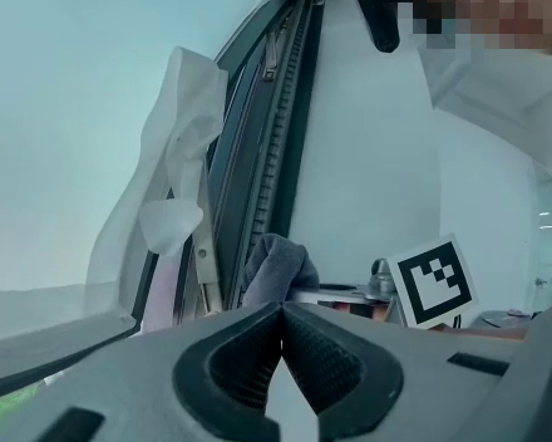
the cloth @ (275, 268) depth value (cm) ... 18.7
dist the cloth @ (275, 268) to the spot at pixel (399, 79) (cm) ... 44.5
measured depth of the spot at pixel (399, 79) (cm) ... 29.5
